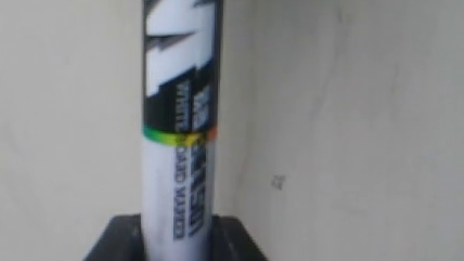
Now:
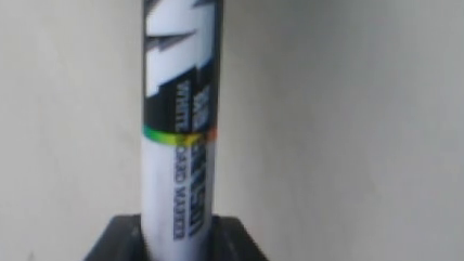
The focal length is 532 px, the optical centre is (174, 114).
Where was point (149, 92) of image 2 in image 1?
moved
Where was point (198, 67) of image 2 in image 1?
moved
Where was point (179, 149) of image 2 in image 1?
moved
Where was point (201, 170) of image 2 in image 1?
moved
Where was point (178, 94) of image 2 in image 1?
moved
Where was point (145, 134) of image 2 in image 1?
moved
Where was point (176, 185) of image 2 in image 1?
moved
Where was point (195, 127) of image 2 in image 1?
moved
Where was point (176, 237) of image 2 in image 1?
moved
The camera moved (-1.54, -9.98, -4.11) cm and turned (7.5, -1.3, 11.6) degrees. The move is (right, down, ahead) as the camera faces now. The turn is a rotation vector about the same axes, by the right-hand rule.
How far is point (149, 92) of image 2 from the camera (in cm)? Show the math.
Match in image 1: it moved, so can't triangulate
Depth by eye ≈ 9.4 cm
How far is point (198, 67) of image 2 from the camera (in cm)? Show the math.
Match in image 1: it moved, so can't triangulate
Depth by eye ≈ 9.0 cm
